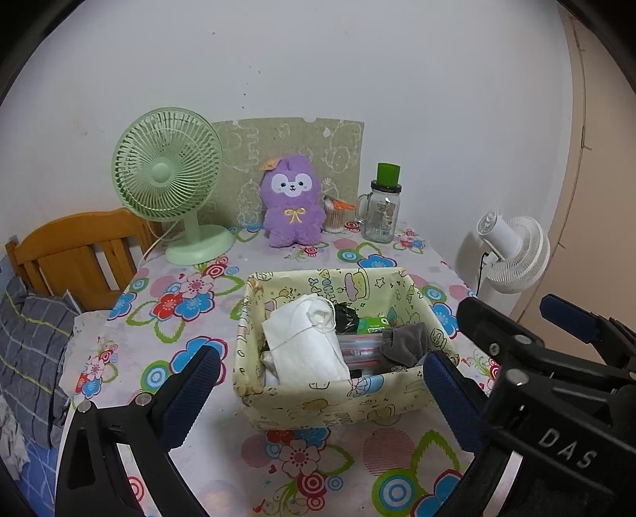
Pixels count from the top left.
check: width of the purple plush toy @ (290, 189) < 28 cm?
yes

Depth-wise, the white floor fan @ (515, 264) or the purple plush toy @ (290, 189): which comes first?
the purple plush toy

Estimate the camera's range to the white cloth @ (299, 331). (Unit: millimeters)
202 mm

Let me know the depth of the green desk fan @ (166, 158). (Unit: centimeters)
30.0 cm

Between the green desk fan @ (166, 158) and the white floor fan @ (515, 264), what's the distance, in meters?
0.917 m

